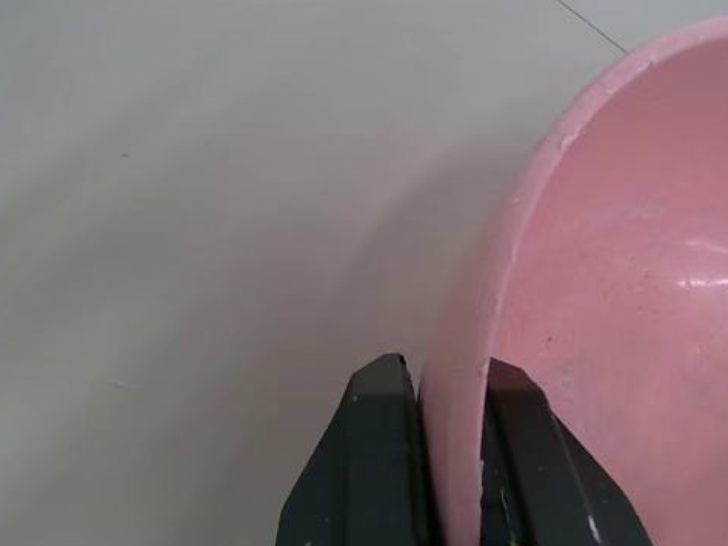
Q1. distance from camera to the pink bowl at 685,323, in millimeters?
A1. About 128 mm.

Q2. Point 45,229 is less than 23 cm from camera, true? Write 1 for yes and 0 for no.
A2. 1

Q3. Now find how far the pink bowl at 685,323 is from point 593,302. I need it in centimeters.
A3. About 2.5 cm.

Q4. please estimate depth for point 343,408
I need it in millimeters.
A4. About 69 mm.

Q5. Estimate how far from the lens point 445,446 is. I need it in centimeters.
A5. About 6.5 cm.

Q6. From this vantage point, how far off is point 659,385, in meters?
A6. About 0.124 m.

